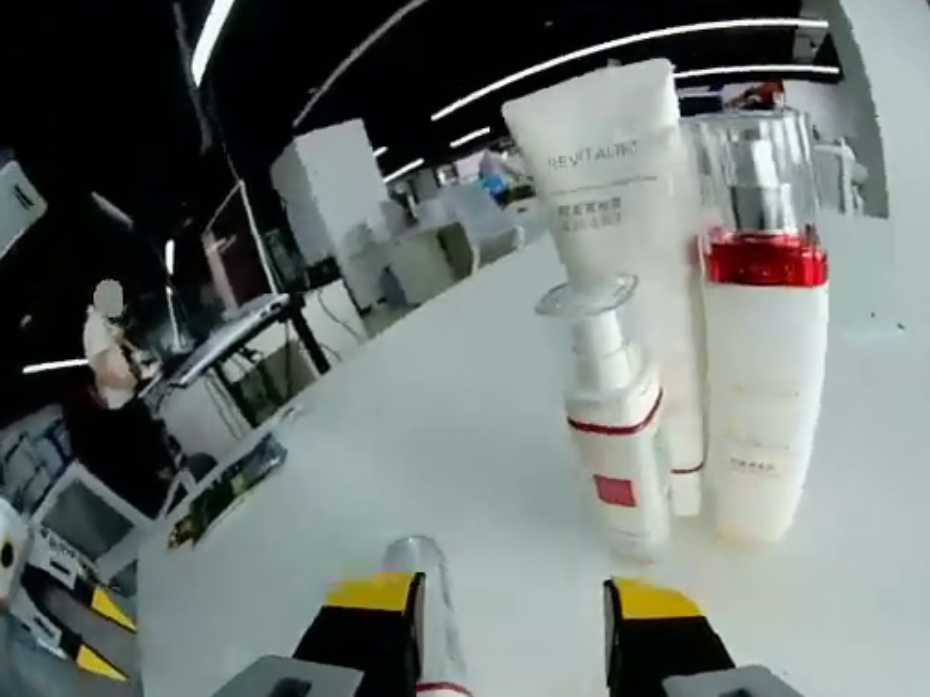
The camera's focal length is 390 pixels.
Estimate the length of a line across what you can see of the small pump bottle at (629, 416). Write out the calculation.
True size ≈ 3.0 cm
Endpoints: (571, 430), (661, 409)
Size in pixels = sqrt((661 - 571)^2 + (430 - 409)^2) = 92 px
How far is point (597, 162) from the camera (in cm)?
9.9
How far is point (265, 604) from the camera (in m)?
0.196
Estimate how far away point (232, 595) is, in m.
0.208
